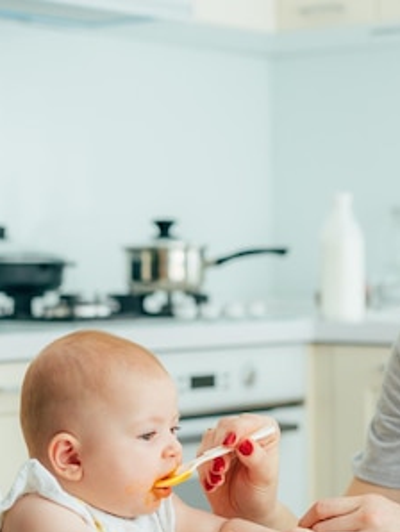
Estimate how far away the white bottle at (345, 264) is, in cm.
377.1
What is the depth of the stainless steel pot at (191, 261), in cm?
369.5
